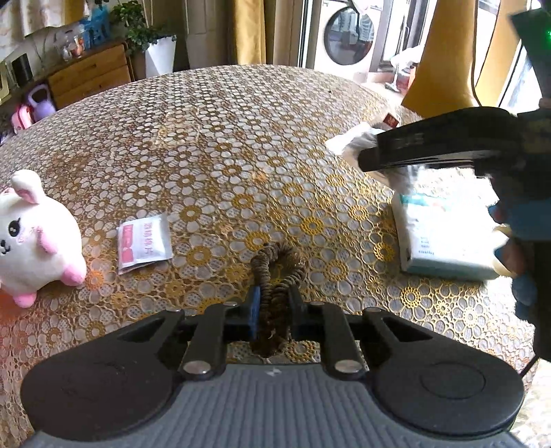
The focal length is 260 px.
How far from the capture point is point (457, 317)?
16.7cm

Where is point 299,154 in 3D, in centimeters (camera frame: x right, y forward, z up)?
(2.9, 28.0, 8.4)

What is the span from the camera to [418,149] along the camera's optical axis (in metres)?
0.106

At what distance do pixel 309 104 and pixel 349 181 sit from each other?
17.9 cm

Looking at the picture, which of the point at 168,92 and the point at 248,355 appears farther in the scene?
the point at 168,92

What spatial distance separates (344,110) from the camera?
0.360m

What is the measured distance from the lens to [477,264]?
6.81 inches

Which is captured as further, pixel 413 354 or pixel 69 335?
pixel 69 335

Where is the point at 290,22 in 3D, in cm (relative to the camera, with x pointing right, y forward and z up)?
(9.3, 109.8, 115.6)

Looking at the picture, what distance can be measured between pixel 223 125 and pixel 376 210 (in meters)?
0.218

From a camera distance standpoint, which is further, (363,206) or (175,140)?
(175,140)

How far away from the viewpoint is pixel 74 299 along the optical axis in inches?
6.40

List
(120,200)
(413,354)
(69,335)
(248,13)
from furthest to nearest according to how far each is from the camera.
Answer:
(248,13) → (120,200) → (69,335) → (413,354)

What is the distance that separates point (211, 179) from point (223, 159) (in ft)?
0.110

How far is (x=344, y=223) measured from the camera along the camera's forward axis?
222 mm

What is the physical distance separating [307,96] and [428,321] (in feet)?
1.212

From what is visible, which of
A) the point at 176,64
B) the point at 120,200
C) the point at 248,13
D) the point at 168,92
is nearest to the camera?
the point at 120,200

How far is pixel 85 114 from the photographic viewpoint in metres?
0.364

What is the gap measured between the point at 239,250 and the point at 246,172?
0.093 meters

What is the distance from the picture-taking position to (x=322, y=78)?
0.446m

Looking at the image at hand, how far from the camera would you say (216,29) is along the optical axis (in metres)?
1.144

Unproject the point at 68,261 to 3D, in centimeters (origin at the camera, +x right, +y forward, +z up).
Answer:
(-15.9, 15.2, -2.5)

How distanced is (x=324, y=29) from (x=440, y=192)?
152.3 cm
